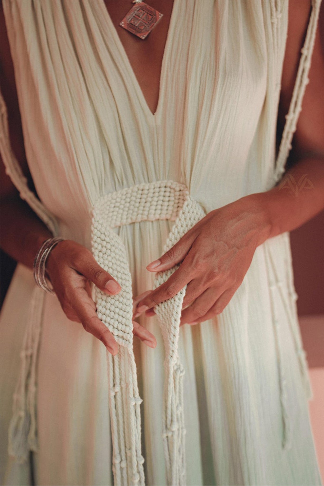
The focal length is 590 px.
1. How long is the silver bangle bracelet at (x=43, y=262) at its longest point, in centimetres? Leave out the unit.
6.0
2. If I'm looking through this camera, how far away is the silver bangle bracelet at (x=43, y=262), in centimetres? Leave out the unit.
71.9
